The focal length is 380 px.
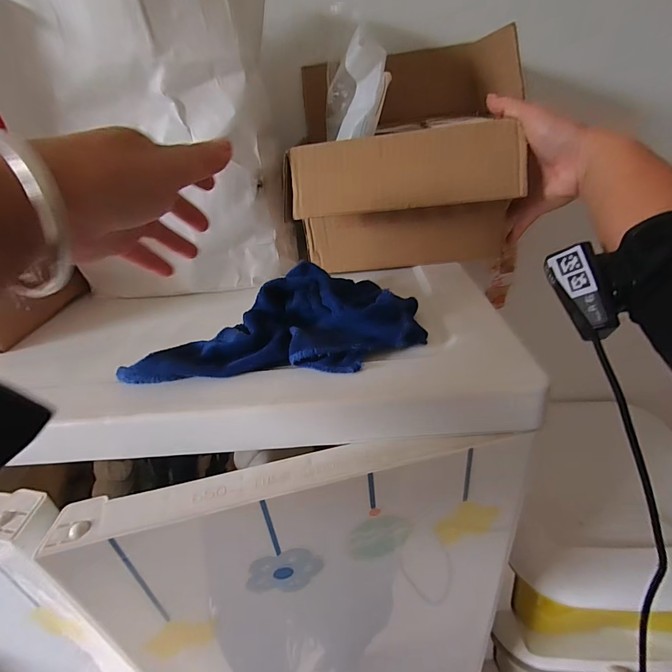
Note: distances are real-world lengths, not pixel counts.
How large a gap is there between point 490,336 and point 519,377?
1.81 inches

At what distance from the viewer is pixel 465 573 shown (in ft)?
1.893

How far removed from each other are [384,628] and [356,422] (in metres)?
0.532

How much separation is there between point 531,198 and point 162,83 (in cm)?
37.1

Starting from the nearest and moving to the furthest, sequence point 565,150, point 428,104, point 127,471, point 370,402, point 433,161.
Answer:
point 370,402 → point 565,150 → point 433,161 → point 127,471 → point 428,104

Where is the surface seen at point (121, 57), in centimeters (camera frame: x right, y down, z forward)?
(-18.9, -24.5, 33.0)

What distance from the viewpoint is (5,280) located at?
162 mm

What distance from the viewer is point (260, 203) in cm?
41.5

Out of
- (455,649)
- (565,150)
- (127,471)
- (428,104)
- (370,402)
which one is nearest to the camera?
(370,402)

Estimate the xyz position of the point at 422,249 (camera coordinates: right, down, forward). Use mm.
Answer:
(100, -100, 433)

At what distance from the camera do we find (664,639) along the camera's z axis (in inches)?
18.63

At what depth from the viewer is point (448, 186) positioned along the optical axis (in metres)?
0.356

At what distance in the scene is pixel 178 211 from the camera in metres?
0.281

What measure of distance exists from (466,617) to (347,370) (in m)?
0.530

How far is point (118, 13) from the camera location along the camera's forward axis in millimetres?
307

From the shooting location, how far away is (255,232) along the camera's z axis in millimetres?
433

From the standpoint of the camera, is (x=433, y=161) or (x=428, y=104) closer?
(x=433, y=161)

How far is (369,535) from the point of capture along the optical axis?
269mm

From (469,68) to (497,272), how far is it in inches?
10.35

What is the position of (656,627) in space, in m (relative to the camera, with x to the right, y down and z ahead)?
(0.411, 0.374, 0.481)

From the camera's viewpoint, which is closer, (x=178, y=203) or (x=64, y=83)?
(x=178, y=203)

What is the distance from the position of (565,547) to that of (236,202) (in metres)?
0.616

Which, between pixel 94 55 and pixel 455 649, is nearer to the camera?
pixel 94 55
